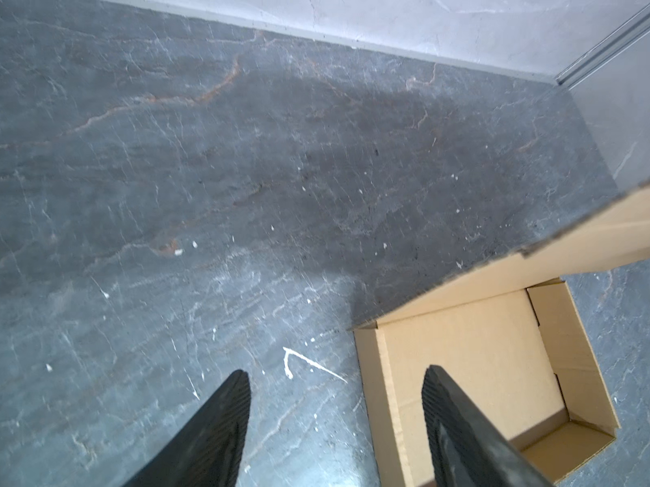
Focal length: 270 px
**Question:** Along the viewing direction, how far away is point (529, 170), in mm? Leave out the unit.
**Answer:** 464

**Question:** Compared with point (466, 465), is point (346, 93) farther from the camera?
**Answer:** yep

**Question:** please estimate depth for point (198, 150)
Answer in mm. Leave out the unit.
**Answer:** 283

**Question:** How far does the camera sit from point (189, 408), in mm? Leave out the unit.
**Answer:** 227

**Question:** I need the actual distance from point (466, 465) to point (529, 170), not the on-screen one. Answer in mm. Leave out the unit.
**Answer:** 550

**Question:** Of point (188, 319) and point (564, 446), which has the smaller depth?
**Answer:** point (188, 319)

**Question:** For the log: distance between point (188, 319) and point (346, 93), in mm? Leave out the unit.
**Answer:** 321

